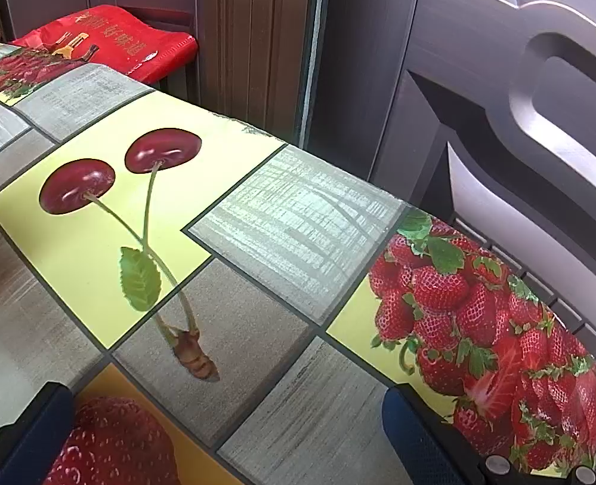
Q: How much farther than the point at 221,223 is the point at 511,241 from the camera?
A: Approx. 25.9 centimeters
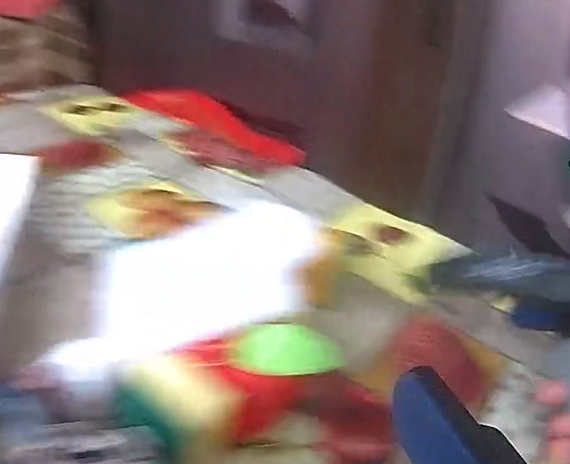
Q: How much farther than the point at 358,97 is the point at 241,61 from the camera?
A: Approx. 11.9 centimeters
